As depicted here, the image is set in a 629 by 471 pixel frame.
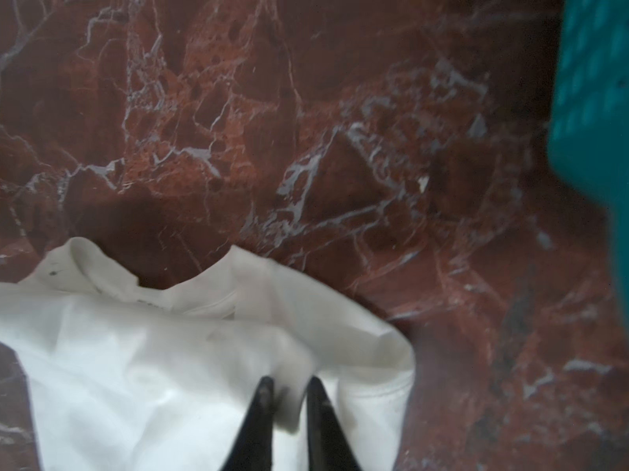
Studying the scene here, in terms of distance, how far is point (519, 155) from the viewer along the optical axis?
0.120m

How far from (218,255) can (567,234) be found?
0.557 feet

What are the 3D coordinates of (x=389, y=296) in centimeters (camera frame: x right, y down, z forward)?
(3.7, 3.0, 14.1)

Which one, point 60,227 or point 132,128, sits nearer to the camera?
point 132,128

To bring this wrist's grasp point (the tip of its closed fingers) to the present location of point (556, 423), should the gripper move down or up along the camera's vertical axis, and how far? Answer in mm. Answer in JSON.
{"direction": "down", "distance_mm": 29}

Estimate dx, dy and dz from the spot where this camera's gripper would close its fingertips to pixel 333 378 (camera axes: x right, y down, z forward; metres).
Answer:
(0.019, 0.013, 0.034)

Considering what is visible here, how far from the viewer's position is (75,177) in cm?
18.5

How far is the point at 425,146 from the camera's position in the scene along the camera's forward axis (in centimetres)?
12.7

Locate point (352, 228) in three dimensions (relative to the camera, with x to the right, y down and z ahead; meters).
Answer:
(0.018, -0.003, 0.141)

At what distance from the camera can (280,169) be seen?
0.145 meters

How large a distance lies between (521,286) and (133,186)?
22.7 cm

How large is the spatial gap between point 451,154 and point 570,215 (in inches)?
1.98

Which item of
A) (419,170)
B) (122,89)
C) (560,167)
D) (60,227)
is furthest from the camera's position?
(60,227)

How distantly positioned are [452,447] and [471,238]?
102mm

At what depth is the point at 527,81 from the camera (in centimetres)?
11.5

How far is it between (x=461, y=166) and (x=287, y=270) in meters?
0.096

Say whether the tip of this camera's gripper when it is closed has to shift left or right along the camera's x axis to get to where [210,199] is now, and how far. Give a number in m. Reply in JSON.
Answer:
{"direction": "left", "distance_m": 0.054}

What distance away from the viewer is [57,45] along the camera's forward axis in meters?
0.171

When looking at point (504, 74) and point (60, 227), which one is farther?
point (60, 227)

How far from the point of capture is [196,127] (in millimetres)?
154

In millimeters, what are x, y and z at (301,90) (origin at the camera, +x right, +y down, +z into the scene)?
(-8, -70, 137)

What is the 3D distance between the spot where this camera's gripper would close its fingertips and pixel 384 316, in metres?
0.069

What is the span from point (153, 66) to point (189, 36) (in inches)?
1.21

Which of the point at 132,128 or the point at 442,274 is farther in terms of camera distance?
the point at 132,128

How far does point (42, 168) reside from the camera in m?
0.193

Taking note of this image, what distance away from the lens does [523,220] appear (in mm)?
123

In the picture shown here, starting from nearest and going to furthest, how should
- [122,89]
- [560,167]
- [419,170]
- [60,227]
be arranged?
[560,167] < [419,170] < [122,89] < [60,227]
